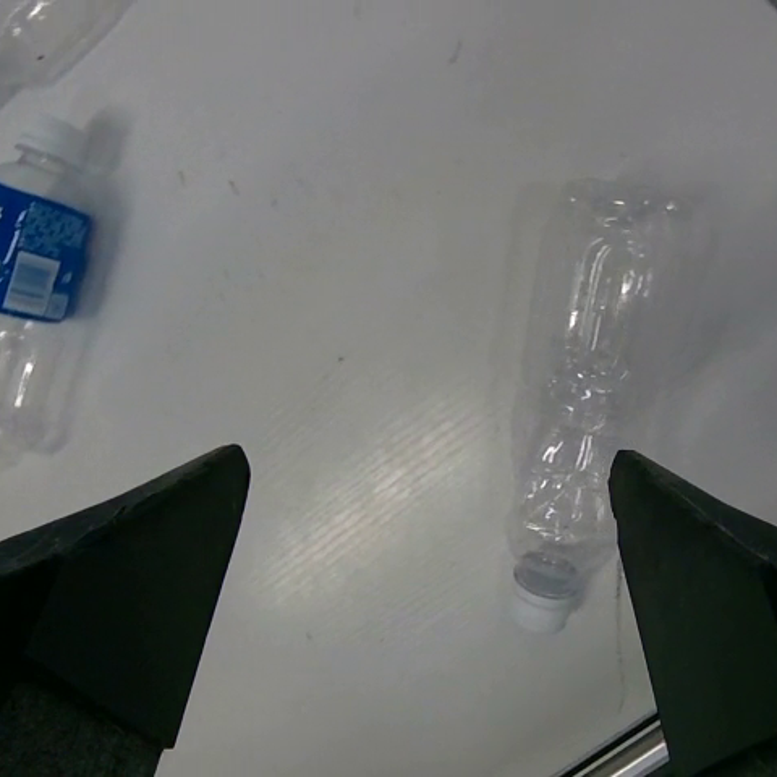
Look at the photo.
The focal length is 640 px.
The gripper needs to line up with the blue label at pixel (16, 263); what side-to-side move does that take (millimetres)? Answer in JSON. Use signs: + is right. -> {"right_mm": -230}
